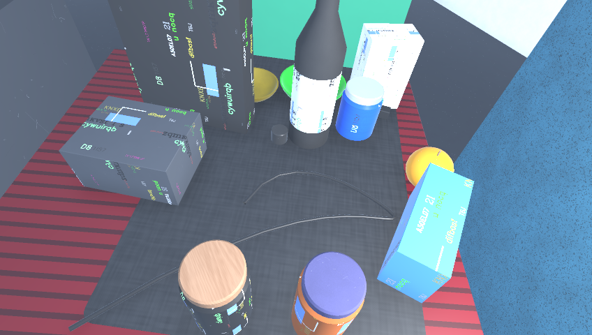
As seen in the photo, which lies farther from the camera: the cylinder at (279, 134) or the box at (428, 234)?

The cylinder

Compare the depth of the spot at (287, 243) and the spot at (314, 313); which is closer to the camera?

The spot at (314, 313)

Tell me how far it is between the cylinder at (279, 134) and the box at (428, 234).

Roughly 11.9 in

